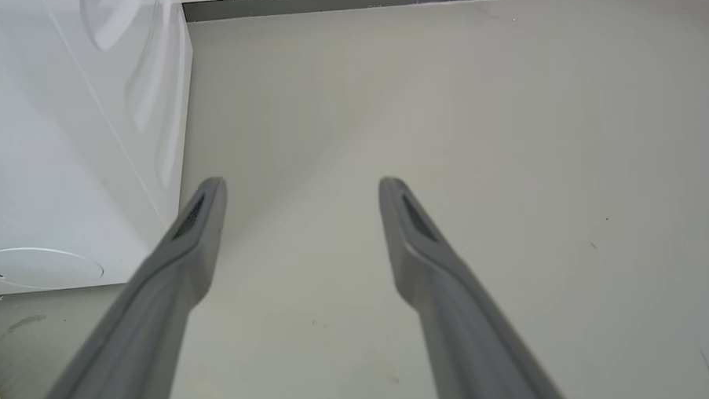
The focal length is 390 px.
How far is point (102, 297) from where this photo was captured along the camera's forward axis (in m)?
0.430

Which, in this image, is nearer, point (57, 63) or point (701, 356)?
point (57, 63)

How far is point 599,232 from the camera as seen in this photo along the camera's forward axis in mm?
565

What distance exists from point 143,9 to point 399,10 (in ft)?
1.886

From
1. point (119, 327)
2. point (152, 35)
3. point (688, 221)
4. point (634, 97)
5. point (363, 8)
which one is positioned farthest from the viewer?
point (363, 8)

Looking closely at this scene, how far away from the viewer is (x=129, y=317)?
64 mm

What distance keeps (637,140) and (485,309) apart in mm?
735

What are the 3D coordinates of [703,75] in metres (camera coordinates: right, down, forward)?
(0.656, -0.234, 0.782)

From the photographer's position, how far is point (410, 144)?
0.618 metres

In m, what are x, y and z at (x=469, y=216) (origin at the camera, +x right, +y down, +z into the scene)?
(0.154, 0.021, 0.559)

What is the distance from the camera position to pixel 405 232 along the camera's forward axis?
0.097 m

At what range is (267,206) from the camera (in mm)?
531

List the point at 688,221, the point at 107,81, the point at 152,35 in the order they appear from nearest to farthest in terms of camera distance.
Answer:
the point at 107,81 → the point at 152,35 → the point at 688,221

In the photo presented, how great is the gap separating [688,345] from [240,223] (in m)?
0.547

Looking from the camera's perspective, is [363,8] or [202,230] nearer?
[202,230]

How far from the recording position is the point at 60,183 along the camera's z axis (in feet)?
0.834

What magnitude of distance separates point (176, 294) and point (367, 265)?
43.7 cm

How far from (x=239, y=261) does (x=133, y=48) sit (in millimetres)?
278

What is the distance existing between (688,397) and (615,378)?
0.249 ft

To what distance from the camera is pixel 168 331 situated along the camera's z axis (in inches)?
2.67

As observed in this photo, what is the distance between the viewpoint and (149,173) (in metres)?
0.385

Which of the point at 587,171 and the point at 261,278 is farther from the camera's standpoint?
the point at 587,171

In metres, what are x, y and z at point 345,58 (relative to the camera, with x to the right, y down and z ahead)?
(-0.019, -0.270, 0.724)
